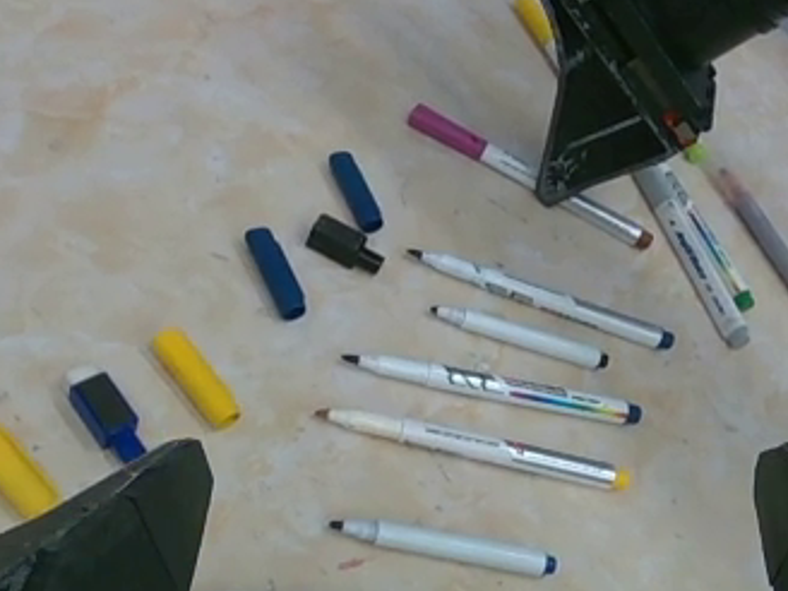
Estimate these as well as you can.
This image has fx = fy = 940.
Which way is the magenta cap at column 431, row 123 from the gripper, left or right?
Left.

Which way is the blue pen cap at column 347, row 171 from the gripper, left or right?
Left.

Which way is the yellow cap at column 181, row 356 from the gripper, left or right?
Left.

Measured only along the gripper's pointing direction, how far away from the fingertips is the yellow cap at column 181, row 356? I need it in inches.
About 5.4 inches.

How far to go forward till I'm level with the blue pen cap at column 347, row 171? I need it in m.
About 0.259 metres.

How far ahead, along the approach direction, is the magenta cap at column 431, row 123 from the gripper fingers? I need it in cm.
About 31.7 centimetres.

